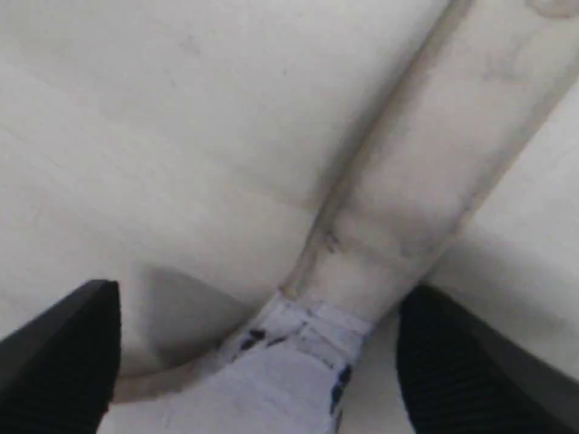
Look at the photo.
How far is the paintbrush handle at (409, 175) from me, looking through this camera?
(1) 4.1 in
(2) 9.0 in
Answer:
(1)
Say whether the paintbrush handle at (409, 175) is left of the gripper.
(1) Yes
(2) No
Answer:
(2)
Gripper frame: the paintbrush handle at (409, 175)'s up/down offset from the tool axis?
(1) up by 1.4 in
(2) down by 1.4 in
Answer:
(1)
